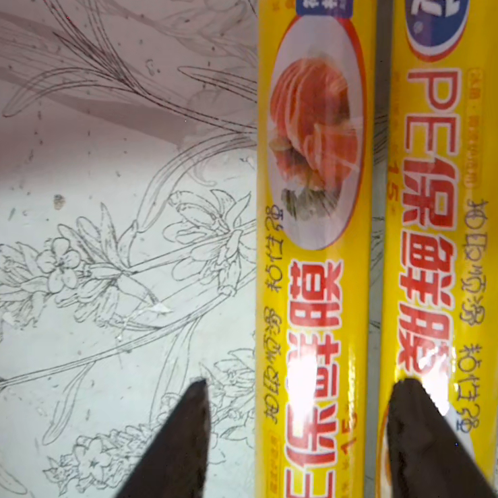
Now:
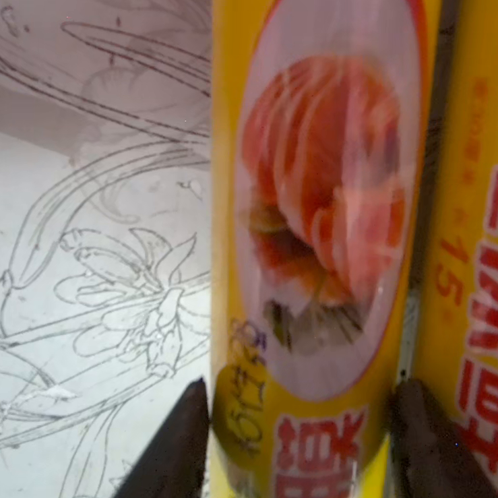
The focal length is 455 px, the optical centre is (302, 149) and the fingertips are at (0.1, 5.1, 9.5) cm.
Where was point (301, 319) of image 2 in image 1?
[300, 198]
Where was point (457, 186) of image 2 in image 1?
[392, 132]
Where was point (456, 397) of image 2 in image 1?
[400, 258]
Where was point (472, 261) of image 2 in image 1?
[400, 171]
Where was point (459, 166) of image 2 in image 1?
[392, 121]
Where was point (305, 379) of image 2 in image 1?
[304, 235]
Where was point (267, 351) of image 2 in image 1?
[283, 220]
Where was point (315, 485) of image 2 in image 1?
[313, 309]
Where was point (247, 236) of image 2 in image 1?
[273, 155]
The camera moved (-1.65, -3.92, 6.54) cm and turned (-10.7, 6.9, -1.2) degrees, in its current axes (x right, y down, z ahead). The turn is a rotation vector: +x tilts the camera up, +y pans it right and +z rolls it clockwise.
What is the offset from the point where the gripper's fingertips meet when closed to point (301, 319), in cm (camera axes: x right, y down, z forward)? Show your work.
Match in image 1: (300, 198)
Lens distortion: small
Without the rotation = (300, 198) rotated by (10.7, -6.9, 1.2) degrees = (245, 112)
Shift in y = 112 - 319 = -207 px
Pixels from centre = 112 - 149 = -37 px
Depth = (focal length · move down - pixels from centre · move ahead) / shift = (455 · (-3.92) - (-37) · 6.54) / (-207) = (-1783.6 - (-241.98)) / (-207) = -1541.62 / (-207) = 7.4 cm
Right of the camera ≈ 0.0 cm
Down from the camera ≈ 2.6 cm
Offset = (right, down, depth) - fingertips = (0.0, 2.6, 7.4) - (0.1, 5.1, 9.5) = (-0.1, -2.5, -2.1) cm
Between the fingers? no
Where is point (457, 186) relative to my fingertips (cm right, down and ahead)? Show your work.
Match in image 1: (392, 132)
Lens distortion: small
Without the rotation = (392, 132) rotated by (10.7, -6.9, 1.2) degrees = (339, 48)
Shift in y = 48 - 186 = -138 px
Pixels from centre = 48 - 149 = -101 px
Depth = (focal length · move down - pixels from centre · move ahead) / shift = (455 · (-3.92) - (-101) · 6.54) / (-138) = (-1783.6 - (-660.54)) / (-138) = -1123.06 / (-138) = 8.1 cm
Right of the camera = (x - centre x) · depth / focal length = (457 - 302) · 8.1 / 455 = 2.8 cm
Down from the camera = (y - centre y) · depth / focal length = (186 - 149) · 8.1 / 455 = 0.7 cm
Offset = (right, down, depth) - fingertips = (2.8, 0.7, 8.1) - (0.1, 5.1, 9.5) = (2.7, -4.4, -1.4) cm
Between the fingers? no
